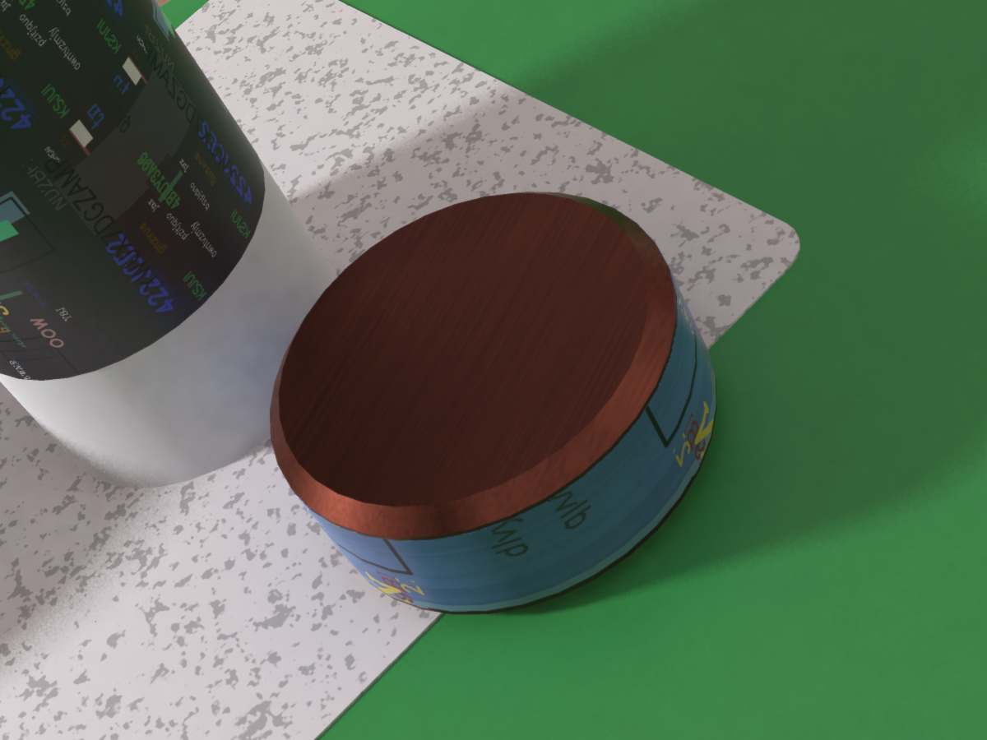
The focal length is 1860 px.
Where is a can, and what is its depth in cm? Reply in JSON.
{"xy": [496, 402], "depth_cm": 34.4}
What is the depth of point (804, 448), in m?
0.355
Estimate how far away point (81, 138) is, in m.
0.352
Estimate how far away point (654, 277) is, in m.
0.350
